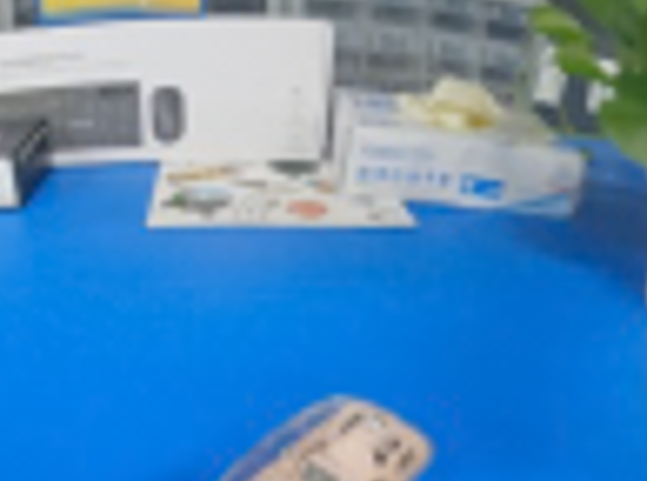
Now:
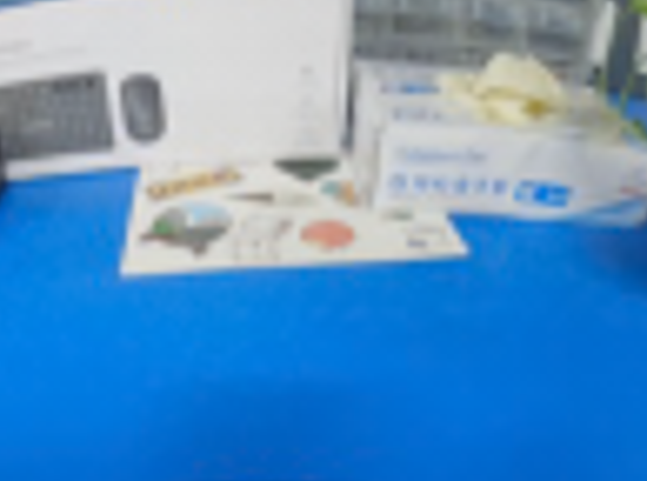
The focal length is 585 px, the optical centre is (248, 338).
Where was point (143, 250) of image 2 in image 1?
[164, 212]
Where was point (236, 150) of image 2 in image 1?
[239, 152]
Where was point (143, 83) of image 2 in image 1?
[169, 94]
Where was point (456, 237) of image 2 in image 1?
[409, 217]
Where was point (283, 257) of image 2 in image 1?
[272, 221]
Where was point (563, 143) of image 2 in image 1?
[496, 146]
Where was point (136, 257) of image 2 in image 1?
[159, 215]
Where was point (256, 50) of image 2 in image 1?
[258, 73]
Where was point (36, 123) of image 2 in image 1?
[80, 121]
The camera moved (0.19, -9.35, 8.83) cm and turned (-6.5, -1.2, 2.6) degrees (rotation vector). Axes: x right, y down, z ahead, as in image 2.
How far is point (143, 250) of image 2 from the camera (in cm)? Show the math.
In image 1: (164, 212)
Lens distortion: small
Corrected for the turn = (164, 212) rotated by (6.5, 1.2, -2.6) degrees = (167, 145)
Shift in y = 145 − 250 = -105 px
Pixels from centre = 145 − 338 = -193 px
Depth = (focal length × move down − pixels from centre × move ahead) ÷ shift = (585 × (-9.35) − (-193) × 8.83) ÷ (-105) = (-5469.75 − (-1704.19)) ÷ (-105) = -3765.56 ÷ (-105) = 35.9 cm
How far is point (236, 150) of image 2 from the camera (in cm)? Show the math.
In image 1: (239, 152)
Lens distortion: too large to triangulate
Depth ≈ 42.5 cm
